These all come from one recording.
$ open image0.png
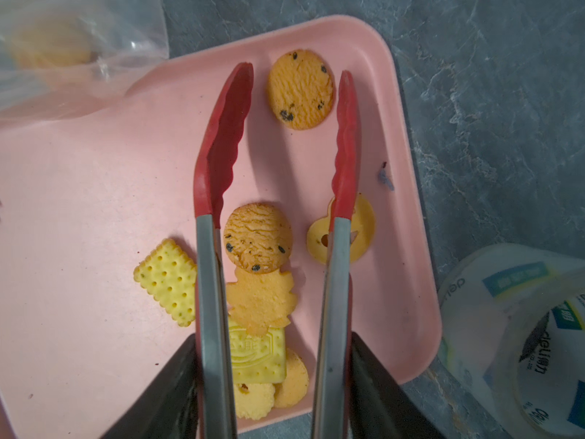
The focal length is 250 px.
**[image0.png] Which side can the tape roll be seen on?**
Right

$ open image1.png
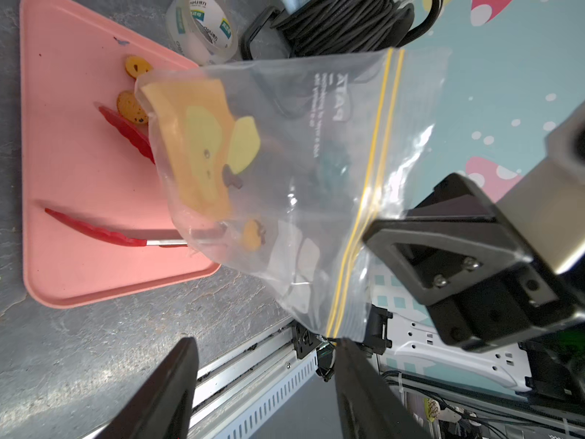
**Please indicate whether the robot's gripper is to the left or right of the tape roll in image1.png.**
Right

